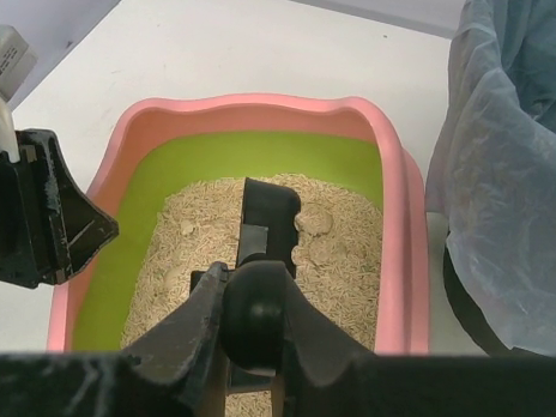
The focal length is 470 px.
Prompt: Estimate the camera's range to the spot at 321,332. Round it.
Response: Close to 0.09 metres.

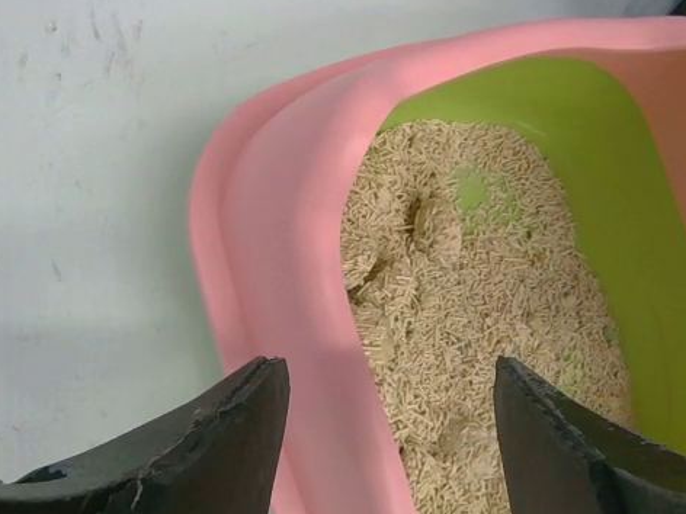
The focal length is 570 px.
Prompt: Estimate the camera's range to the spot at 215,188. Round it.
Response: Close to 0.24 metres.

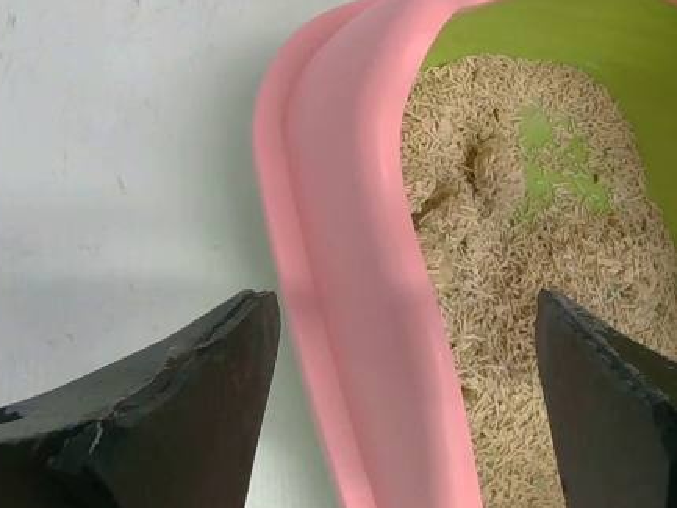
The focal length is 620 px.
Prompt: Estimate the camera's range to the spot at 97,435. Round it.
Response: Close to 0.07 metres.

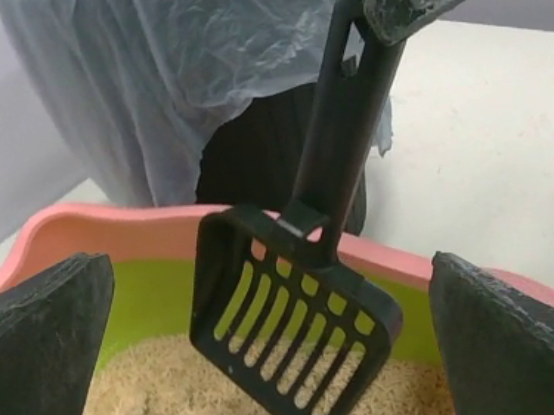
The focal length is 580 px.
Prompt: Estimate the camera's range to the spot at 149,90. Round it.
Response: Close to 0.32 metres.

